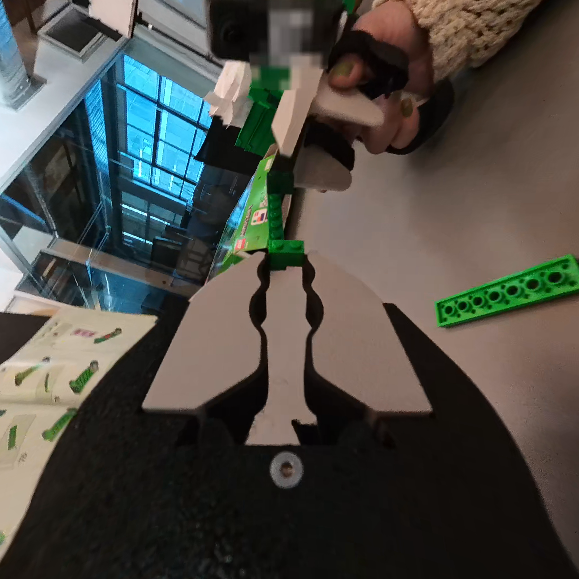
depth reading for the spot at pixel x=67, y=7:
290 cm
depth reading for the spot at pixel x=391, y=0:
19 cm
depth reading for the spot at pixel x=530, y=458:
12 cm
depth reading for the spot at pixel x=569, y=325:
12 cm
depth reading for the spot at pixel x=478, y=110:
19 cm
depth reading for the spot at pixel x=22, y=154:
233 cm
